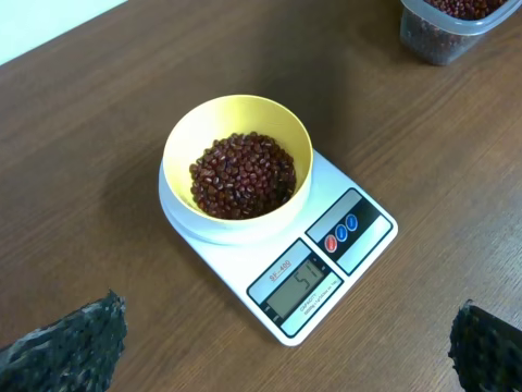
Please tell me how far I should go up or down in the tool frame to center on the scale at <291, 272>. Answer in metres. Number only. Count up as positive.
-0.12

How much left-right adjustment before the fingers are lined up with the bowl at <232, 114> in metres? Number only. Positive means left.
0.06

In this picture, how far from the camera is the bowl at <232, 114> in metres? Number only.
0.32

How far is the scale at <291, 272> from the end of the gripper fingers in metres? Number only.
0.22

